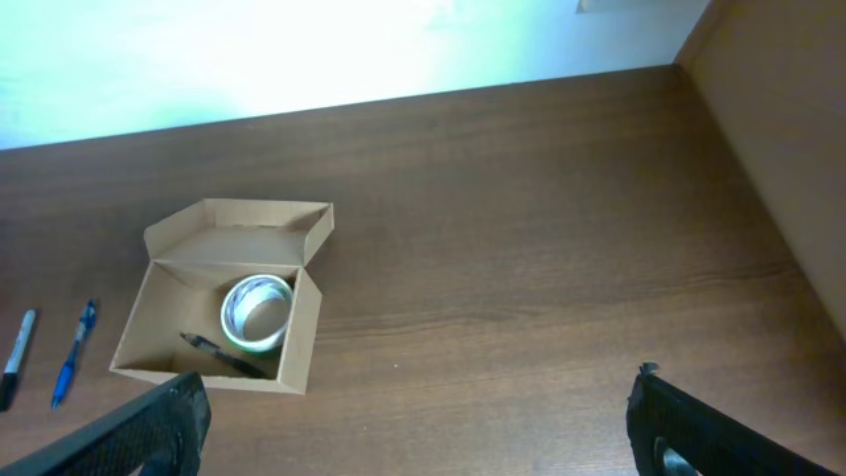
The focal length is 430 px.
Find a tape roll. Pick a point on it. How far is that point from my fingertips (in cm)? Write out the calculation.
Where the fingertips would meet: at (418, 394), depth ≈ 9.5 cm
Tape roll: at (259, 290), depth ≈ 55.3 cm
Ahead = object depth - fingertip depth = 55.3 - 9.5 = 45.8 cm
Right of the fingertips ≈ -20.6 cm
Down from the fingertips ≈ 3.4 cm
Distance = √(ahead² + right² + down²) = √(45.8² + (-20.6)² + 3.4²) = 50.3 cm
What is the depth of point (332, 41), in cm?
64.8
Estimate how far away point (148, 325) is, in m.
0.52
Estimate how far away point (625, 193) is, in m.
0.66
